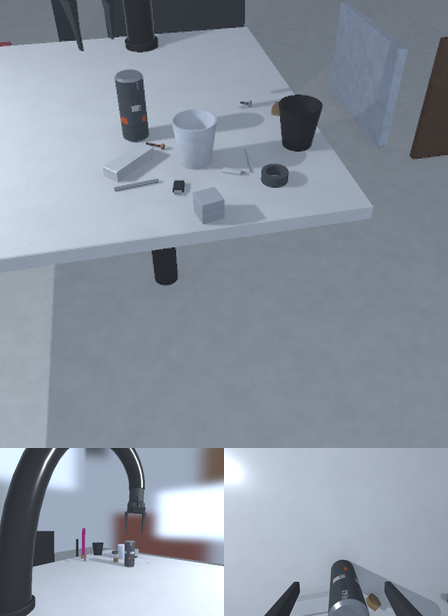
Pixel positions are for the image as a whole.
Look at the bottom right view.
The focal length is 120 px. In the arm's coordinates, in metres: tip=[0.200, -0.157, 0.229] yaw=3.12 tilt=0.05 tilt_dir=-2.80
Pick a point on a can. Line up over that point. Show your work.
Can: pixel (345, 591)
Where the gripper would land: (337, 539)
Error right in the image ≈ 0.008 m
Error up in the image ≈ -0.047 m
Image right, in the arm's axes = (cos(yaw), sin(yaw)) = (cos(3.12), sin(3.12)) = (-1.000, 0.022)
Image up, in the arm's axes = (-sin(yaw), cos(yaw)) = (-0.022, -1.000)
Move = error right × image right + error up × image up = 0.008 × (-1.000, 0.022) + (-0.047) × (-0.022, -1.000) = (-0.007, 0.047) m
Goal = tip + move = (0.200, -0.157) + (-0.007, 0.047) = (0.193, -0.110) m
Distance to move = √((-0.007)² + 0.047²) = 0.048 m
Already lined up (within 0.02 m)? 0.048 ≥ 0.02, so no
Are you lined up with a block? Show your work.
Block: pixel (311, 604)
Where the gripper would land: (337, 539)
Error right in the image ≈ -0.062 m
Error up in the image ≈ -0.142 m
Image right, in the arm's axes = (cos(yaw), sin(yaw)) = (cos(3.12), sin(3.12)) = (-1.000, 0.022)
Image up, in the arm's axes = (-sin(yaw), cos(yaw)) = (-0.022, -1.000)
Move = error right × image right + error up × image up = -0.062 × (-1.000, 0.022) + (-0.142) × (-0.022, -1.000) = (0.065, 0.141) m
Goal = tip + move = (0.200, -0.157) + (0.065, 0.141) = (0.265, -0.016) m
Distance to move = √(0.065² + 0.141²) = 0.155 m
Lined up (within 0.02 m)? 0.155 ≥ 0.02, so no
